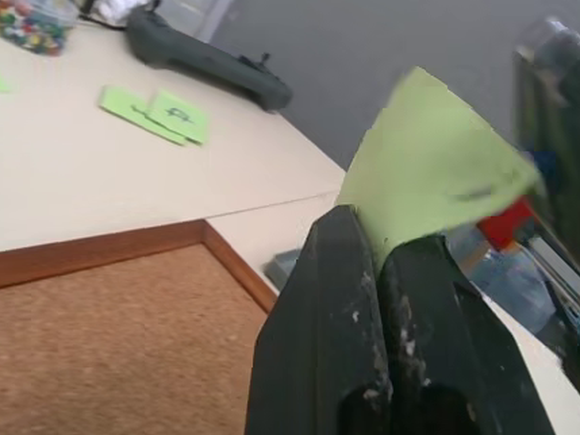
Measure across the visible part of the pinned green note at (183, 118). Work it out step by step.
Actual span ≈ 5.7 cm
Opposite edges: (150, 101), (205, 130)
Span in the image = sqrt((205 - 150)^2 + (130 - 101)^2) = 62 px
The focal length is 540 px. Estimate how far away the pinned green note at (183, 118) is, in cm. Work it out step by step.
Depth = focal length * actual span / span in the image = 540 * 5.7 / 62 = 49.6 cm
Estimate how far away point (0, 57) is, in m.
0.404
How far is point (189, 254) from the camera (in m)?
0.310
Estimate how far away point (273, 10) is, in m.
0.863
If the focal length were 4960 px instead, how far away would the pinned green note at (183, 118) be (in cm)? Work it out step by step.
Depth = focal length * actual span / span in the image = 4960 * 5.7 / 62 = 456.0 cm
